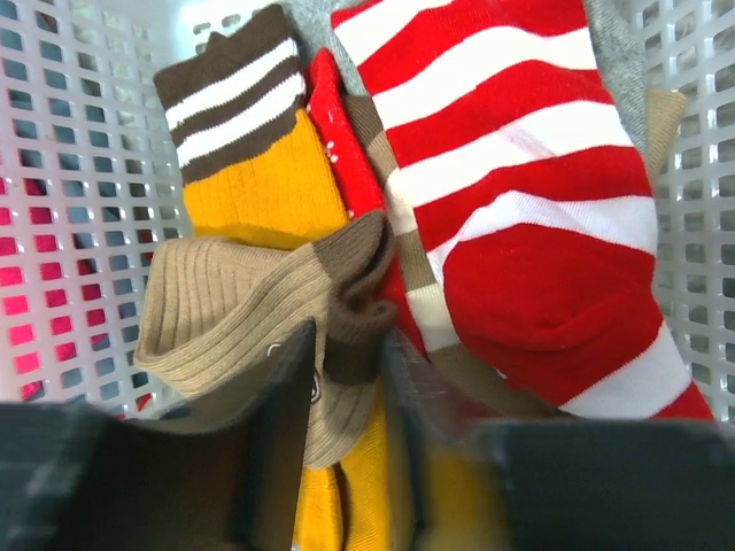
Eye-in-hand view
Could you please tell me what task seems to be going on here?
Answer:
The gripper seems to be picking up a sock from the basket.
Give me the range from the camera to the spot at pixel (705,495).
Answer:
30 mm
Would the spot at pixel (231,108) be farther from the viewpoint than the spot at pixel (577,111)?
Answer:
yes
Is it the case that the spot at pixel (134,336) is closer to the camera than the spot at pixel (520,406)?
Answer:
no
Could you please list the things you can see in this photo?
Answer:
There are several colourful socks, some grey fabric, a white plastic basket with holes, and dark gripper fingers.
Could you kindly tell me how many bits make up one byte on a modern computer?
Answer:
Eight bits
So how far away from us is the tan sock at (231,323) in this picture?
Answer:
158 mm
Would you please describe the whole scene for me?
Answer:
The view looks down into a white perforated basket holding a pile of knitted socks, including red and white striped, tan, and yellow with brown and white bands. Dark, blurry gripper fingers reach in from the bottom of the image, near a tan sock with a brown cuff. Something bright pink shows through the holes on the left side.
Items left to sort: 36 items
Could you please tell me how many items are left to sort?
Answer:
There are 36 items left to sort.
